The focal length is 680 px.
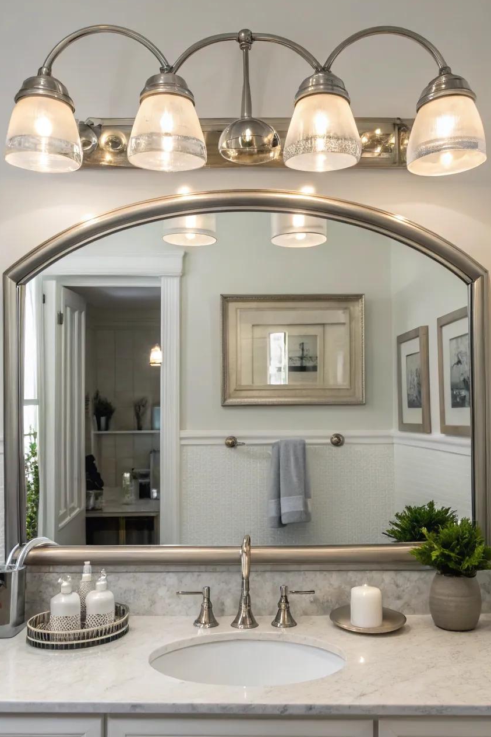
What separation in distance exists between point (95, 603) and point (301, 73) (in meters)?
1.43

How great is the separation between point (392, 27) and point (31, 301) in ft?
3.68

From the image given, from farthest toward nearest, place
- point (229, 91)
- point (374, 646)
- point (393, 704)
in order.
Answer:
point (229, 91), point (374, 646), point (393, 704)

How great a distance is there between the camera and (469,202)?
1.79 m

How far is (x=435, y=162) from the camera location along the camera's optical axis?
1.57 m

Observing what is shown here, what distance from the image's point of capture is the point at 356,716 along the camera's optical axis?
4.16 ft

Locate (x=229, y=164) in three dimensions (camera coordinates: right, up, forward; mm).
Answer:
(-43, 537, 1790)

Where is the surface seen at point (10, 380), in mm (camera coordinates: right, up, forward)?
(-605, -30, 1755)

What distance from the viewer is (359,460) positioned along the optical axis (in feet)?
5.75

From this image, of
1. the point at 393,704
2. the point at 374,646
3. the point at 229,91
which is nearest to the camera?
the point at 393,704

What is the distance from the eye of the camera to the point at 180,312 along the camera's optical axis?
176 cm

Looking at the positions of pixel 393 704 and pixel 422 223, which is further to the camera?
pixel 422 223

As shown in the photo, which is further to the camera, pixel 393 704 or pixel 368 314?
pixel 368 314

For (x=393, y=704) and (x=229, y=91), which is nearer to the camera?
(x=393, y=704)

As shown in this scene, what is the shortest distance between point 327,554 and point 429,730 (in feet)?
1.71

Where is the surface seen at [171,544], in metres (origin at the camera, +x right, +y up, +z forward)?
(-0.19, -0.45, 1.74)

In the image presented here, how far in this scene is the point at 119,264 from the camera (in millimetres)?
1769

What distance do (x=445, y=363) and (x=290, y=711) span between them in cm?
94

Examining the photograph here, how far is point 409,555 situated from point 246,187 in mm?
1040

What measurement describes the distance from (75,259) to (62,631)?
904 millimetres

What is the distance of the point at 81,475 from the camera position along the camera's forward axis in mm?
1758

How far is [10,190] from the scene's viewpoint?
70.7 inches

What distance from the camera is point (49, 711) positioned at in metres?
1.26
